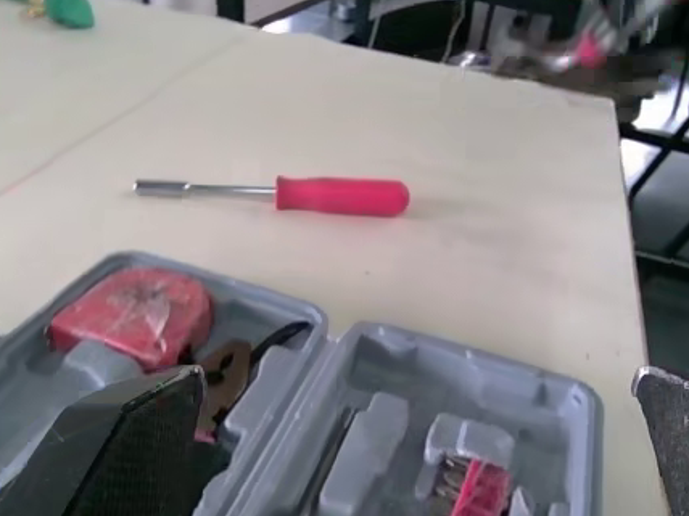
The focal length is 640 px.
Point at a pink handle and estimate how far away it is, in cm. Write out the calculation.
Pixel: (327, 195)
Edges: (275, 195), (407, 198)
Size in the image = sqrt((407 - 275)^2 + (198 - 195)^2) = 132 px
True size: about 8.1 cm
Distance from the camera = focal length * true size / size in the image = 640 * 8.1 / 132 = 39.3 cm
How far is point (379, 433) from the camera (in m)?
0.240
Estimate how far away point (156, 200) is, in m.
0.399
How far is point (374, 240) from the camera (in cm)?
38.7
